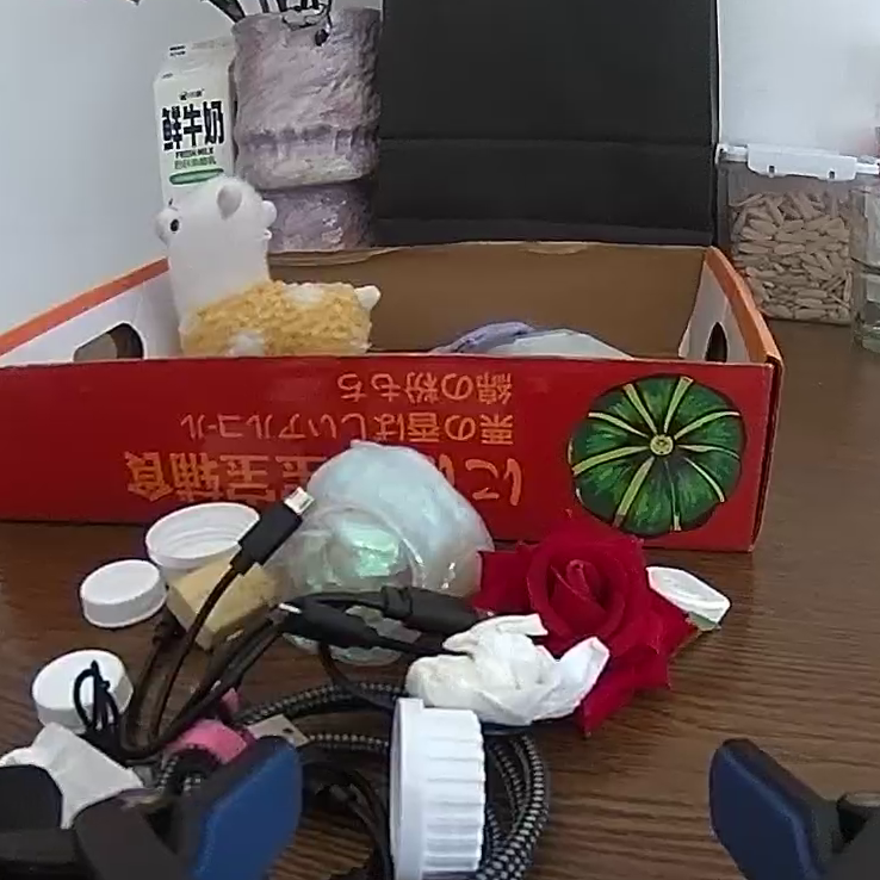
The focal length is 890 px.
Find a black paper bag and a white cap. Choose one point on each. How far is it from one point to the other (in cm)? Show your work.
Black paper bag: at (547, 63), depth ~ 57.2 cm
White cap: at (438, 797), depth ~ 16.2 cm
Gap across the image ~ 39.5 cm
Depth gap = 57.2 - 16.2 = 41.0 cm
Distance = sqrt(gap across the image**2 + depth gap**2) = sqrt(39.5**2 + 41.0**2) = 56.9 cm
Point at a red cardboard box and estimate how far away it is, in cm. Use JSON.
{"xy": [53, 458], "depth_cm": 32.3}
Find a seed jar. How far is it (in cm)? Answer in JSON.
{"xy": [792, 231], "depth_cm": 58.0}
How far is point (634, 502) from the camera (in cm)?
30.4
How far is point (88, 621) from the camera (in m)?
0.277
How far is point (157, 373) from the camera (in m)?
0.296
